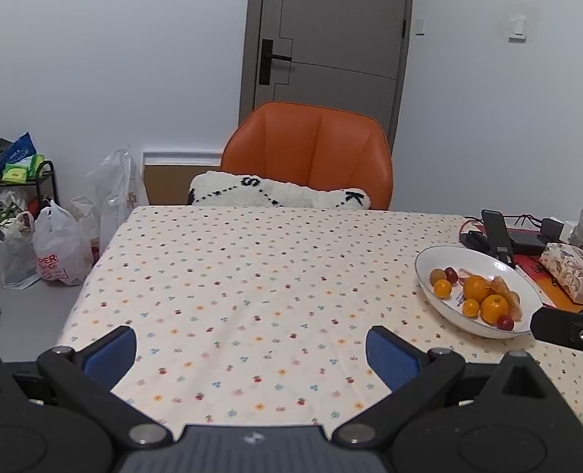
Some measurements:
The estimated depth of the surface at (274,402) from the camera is 0.3 metres.
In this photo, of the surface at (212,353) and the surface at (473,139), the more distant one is the surface at (473,139).
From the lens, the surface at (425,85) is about 1.6 metres away.
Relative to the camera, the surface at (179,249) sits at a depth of 0.5 metres.
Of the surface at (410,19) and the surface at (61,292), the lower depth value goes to the surface at (61,292).
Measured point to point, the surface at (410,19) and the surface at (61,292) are 2.3 metres apart.
